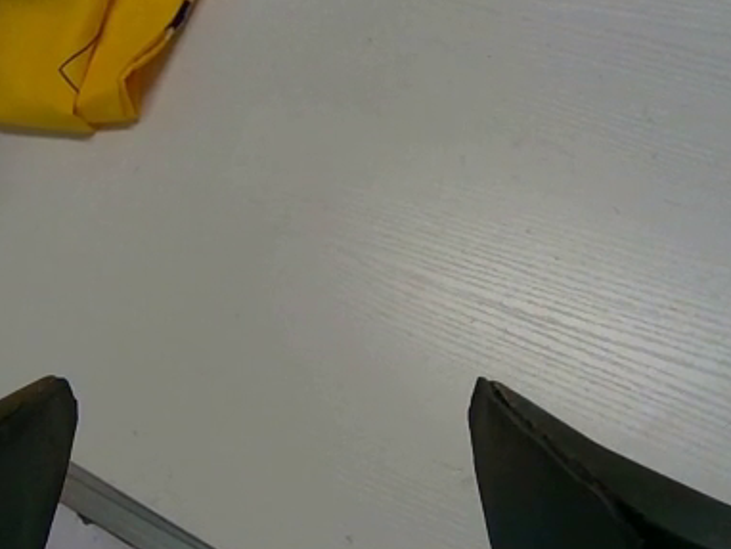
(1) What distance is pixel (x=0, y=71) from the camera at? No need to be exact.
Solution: 56 cm
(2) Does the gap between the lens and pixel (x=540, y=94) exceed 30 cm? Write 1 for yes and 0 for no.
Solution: 1
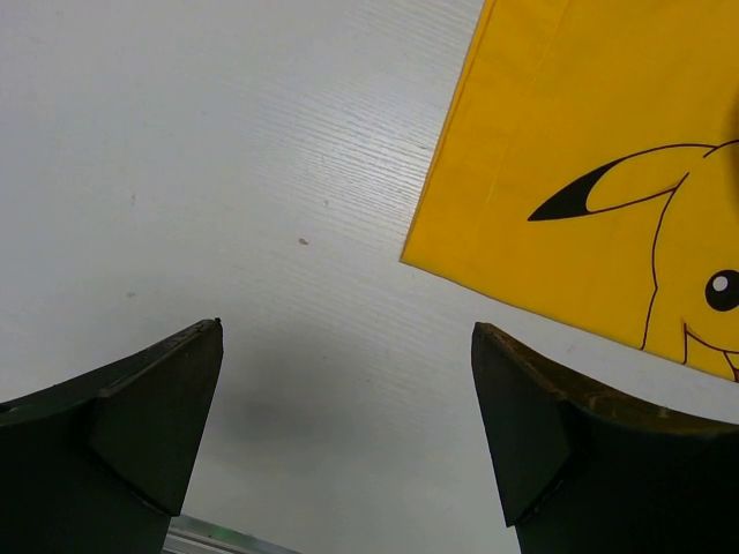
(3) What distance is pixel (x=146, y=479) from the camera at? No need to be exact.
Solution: 10 cm
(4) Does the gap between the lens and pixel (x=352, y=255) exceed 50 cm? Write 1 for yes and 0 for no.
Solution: 0
